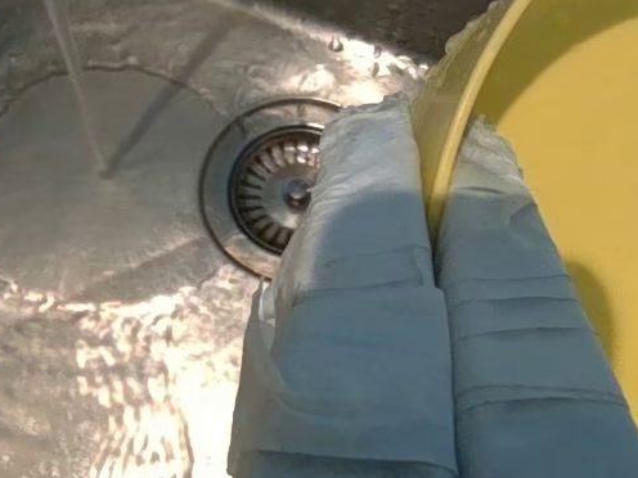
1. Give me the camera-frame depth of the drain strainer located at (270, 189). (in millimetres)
506 millimetres or so.
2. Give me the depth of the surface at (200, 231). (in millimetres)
496 millimetres or so.
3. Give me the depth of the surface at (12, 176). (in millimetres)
500 millimetres or so.
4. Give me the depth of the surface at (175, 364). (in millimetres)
472 millimetres or so.
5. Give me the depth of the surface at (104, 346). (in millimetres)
473 millimetres or so.
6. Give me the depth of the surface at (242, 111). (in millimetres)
519 millimetres or so.
